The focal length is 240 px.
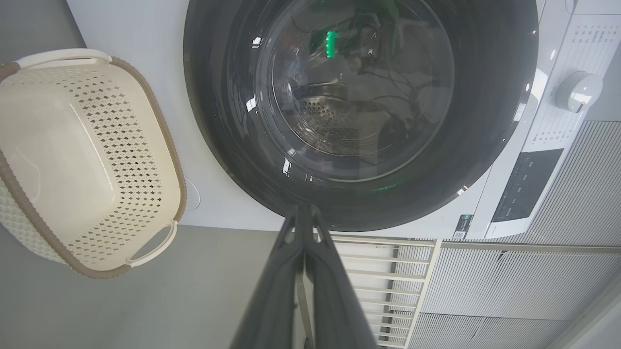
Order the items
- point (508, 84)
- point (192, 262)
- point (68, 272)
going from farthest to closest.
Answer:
point (192, 262)
point (68, 272)
point (508, 84)

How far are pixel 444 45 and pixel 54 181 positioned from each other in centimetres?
61.5

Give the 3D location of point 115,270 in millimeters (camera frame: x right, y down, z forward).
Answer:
(-270, 141, 319)

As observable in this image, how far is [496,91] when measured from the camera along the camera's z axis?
287 millimetres

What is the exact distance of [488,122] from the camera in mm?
307

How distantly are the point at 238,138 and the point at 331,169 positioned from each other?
168mm

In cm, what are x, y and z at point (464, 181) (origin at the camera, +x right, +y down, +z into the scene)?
(23.3, 1.9, 35.3)

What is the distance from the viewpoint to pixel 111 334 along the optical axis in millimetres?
428

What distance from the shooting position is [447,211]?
0.436m

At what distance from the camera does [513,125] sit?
30.3cm

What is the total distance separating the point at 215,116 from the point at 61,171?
0.896ft

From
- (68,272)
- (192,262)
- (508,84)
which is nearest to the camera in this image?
(508,84)

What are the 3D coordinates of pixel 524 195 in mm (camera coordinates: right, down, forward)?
(376, 46, 403)

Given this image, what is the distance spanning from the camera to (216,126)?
37.3 centimetres

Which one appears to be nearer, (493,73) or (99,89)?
(493,73)

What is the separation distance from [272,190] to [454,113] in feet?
1.011

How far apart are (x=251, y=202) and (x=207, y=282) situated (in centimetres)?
43.8

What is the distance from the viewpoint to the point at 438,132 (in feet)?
1.166

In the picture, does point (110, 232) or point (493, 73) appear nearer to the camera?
point (493, 73)

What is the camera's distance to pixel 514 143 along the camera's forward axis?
0.358 meters

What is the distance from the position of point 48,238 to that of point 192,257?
481mm

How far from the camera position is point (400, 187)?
394 millimetres

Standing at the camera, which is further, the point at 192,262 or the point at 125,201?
the point at 192,262
